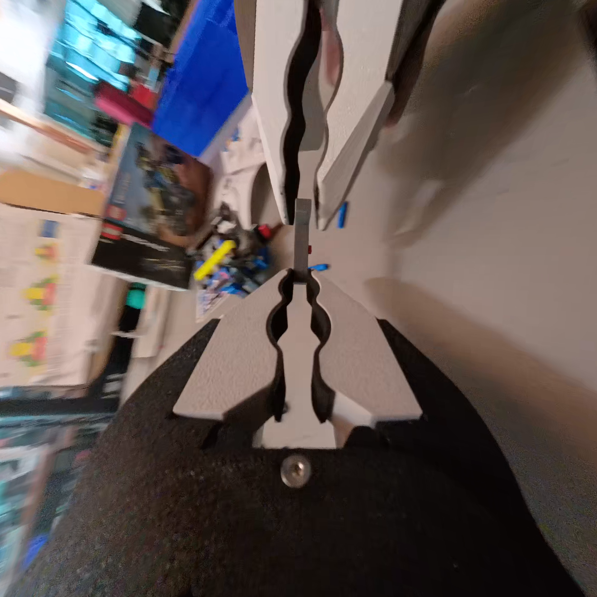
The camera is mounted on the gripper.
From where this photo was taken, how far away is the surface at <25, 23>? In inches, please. 180.5 in.
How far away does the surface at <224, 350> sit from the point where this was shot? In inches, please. 3.3 in.
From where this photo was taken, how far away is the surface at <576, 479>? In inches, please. 3.6 in.
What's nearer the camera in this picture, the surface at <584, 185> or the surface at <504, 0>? The surface at <584, 185>.
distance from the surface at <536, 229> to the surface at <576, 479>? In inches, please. 4.0 in.
